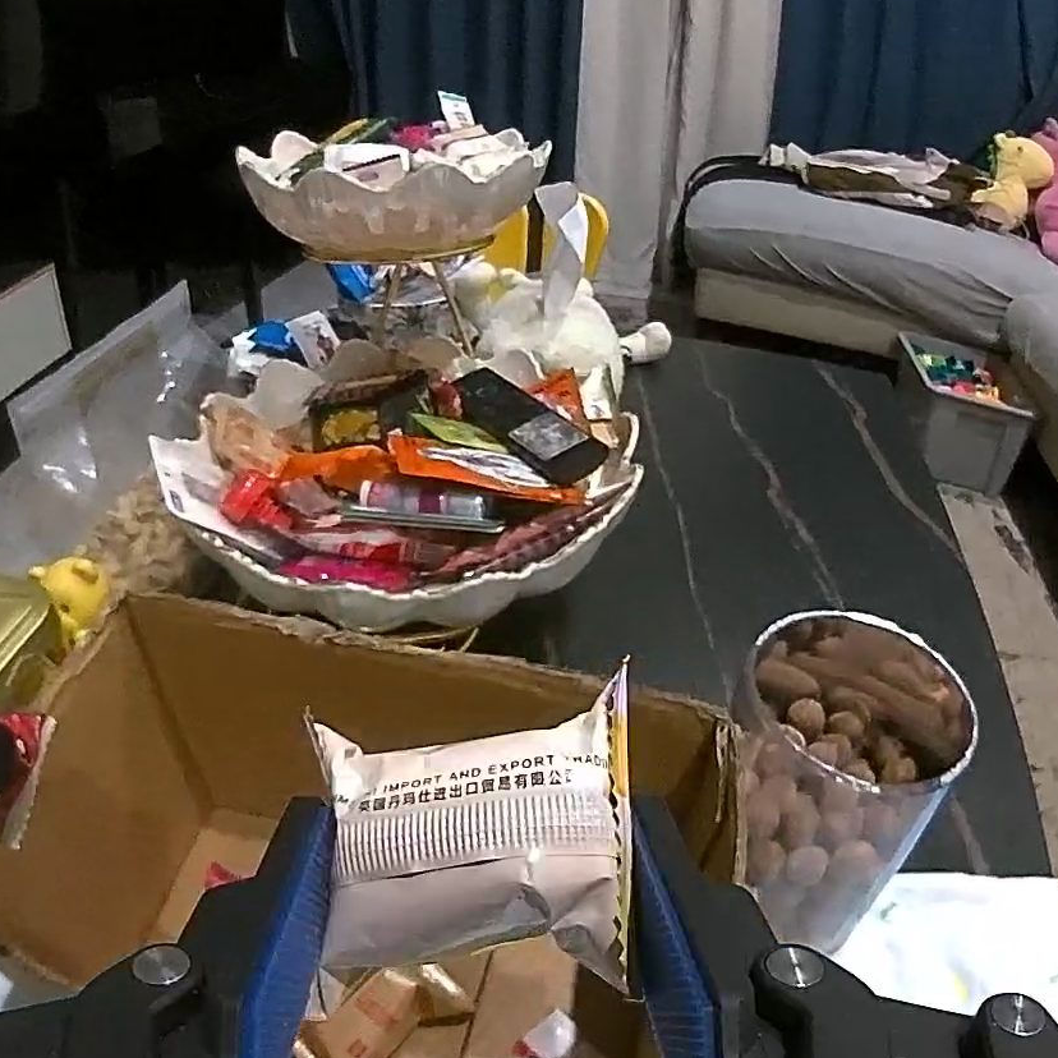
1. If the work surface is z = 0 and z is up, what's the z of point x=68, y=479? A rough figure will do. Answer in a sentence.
Measured up from the work surface, point x=68, y=479 is at 114 mm.
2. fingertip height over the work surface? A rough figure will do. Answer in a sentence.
The fingertips are 225 mm off the work surface.
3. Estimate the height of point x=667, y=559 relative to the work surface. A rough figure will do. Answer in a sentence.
Measured up from the work surface, point x=667, y=559 is at 0 mm.
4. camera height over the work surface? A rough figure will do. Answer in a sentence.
The camera is 337 mm above the work surface.
